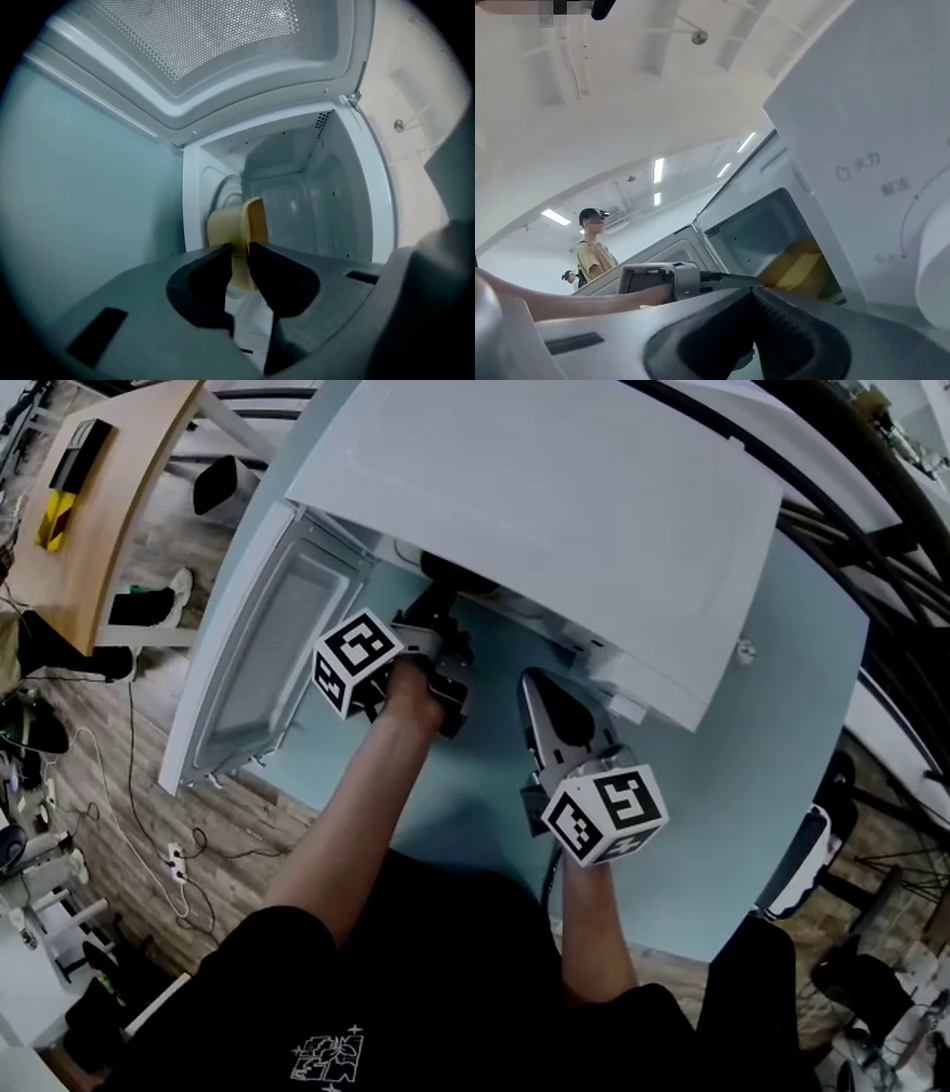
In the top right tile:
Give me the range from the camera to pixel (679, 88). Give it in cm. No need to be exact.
It's 277 cm away.
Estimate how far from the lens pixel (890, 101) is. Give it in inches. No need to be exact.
The camera is 1 in from pixel (890, 101).
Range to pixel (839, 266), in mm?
90 mm.
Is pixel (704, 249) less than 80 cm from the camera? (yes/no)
yes
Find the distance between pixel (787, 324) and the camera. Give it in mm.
It's 61 mm away.
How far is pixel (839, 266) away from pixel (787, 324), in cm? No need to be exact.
Approximately 6 cm.
